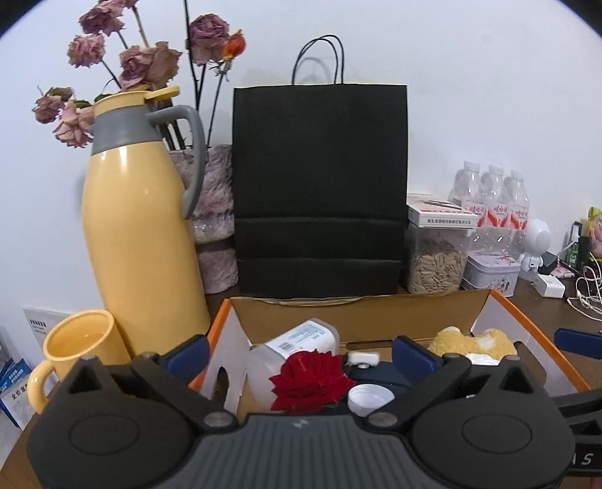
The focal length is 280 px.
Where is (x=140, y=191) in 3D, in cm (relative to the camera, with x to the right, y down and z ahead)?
(-16.5, -8.2, 24.3)

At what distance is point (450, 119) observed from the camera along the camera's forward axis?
16.54 inches

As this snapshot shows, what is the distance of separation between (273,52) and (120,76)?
278 millimetres

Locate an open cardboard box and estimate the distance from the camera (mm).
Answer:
[358,312], 309 mm

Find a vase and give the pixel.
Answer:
(215, 211)

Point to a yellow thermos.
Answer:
[139,233]

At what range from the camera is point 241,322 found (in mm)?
312

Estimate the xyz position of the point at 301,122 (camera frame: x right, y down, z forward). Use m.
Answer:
(0.000, -0.209, 0.352)

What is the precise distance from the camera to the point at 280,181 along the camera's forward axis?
1.264ft

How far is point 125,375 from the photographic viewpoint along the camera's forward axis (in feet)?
0.261

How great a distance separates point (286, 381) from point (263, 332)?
0.474 ft

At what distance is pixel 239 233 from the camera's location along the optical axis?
16.30 inches

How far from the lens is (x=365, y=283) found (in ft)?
1.402

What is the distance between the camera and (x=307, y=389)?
6.70 inches

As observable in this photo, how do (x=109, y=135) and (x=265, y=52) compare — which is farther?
(x=265, y=52)

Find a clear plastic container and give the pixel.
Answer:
(301, 339)

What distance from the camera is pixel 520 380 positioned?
0.069 metres

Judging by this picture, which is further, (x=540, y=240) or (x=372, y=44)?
(x=540, y=240)

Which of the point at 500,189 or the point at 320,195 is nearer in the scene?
the point at 320,195

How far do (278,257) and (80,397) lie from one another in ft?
1.239

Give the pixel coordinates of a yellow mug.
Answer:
(79, 350)

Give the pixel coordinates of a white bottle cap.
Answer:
(371, 399)

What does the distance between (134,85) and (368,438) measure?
15.58 inches
